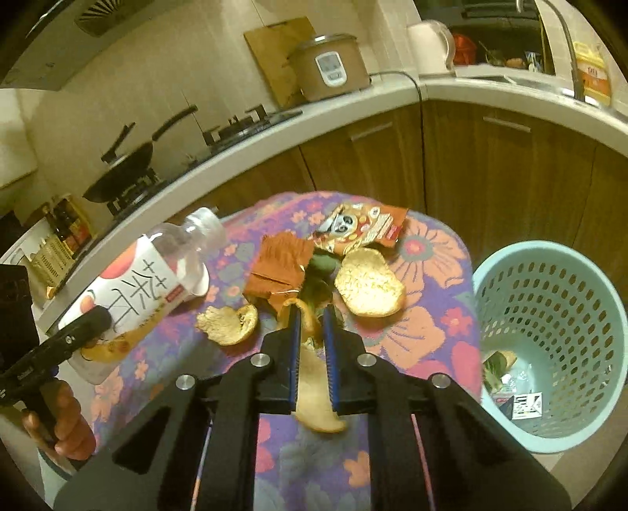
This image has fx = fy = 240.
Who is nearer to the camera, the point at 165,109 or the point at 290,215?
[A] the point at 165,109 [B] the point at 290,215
B

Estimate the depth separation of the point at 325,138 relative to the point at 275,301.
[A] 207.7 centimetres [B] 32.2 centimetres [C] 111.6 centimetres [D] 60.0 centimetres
B

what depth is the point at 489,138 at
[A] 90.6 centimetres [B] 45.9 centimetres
B

